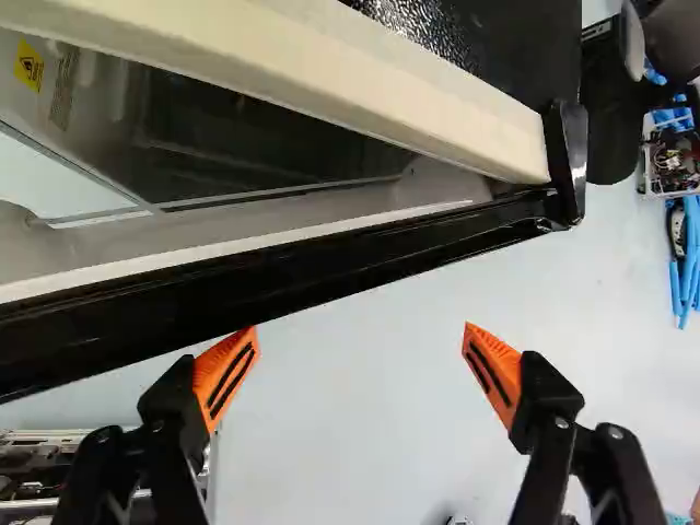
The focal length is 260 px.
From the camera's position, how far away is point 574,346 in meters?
1.74

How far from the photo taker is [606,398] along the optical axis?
199.4 cm

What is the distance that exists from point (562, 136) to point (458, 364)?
1.25 m

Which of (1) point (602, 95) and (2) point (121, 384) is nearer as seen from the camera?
(2) point (121, 384)

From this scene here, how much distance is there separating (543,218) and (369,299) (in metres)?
0.84

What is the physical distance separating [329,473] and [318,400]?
309 millimetres

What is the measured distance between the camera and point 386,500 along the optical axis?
45.02 inches

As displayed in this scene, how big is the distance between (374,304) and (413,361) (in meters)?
0.34

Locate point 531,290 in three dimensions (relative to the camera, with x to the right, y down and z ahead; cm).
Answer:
(98.0, 10.1, 149.7)

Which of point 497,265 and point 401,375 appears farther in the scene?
point 497,265

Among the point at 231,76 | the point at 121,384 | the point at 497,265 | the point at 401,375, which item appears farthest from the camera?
the point at 497,265

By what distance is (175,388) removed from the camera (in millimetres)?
116

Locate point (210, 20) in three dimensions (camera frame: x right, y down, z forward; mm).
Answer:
(-63, -106, 106)

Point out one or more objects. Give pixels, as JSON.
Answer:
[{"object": "door", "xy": [275, 279]}]

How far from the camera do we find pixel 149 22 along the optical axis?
3.91 inches

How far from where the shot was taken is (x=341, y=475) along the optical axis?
1043mm

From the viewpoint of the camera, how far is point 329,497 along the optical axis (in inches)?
40.37

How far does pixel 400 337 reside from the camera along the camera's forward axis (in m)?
1.13
